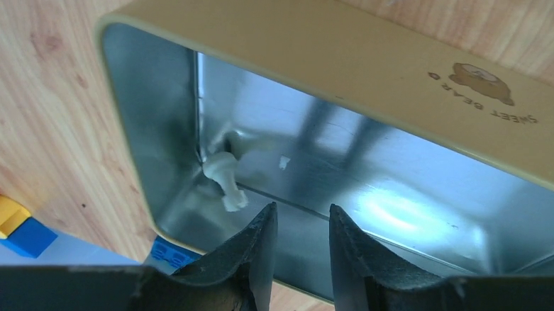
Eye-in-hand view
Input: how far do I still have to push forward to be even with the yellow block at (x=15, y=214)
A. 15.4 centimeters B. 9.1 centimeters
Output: B. 9.1 centimeters
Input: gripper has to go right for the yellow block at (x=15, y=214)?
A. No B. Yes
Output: A. No
